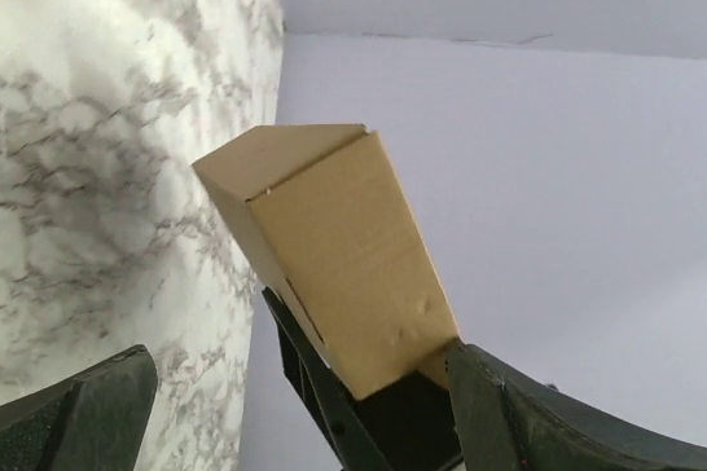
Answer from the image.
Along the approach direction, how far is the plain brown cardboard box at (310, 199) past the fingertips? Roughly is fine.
52 mm

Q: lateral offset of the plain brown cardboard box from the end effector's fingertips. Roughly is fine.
3 mm right

